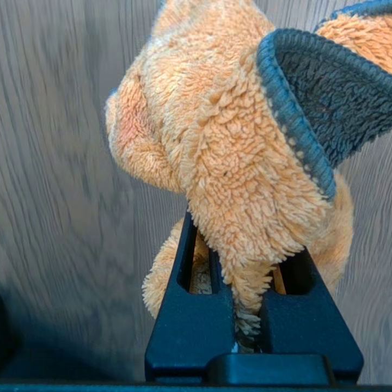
which of the spot at pixel column 29, row 68 and the spot at pixel column 19, row 208 does the camera see from farther away
Reply in plain English.
It's the spot at pixel column 19, row 208.
Now determine: the spot at pixel column 27, row 331 or the spot at pixel column 158, row 234, which is farther from the camera? Reply in plain English.
The spot at pixel column 27, row 331, it's more distant.
So how far away from us is the spot at pixel column 25, row 334 in this picture in m? Reply in plain English.
About 0.536 meters from the camera.
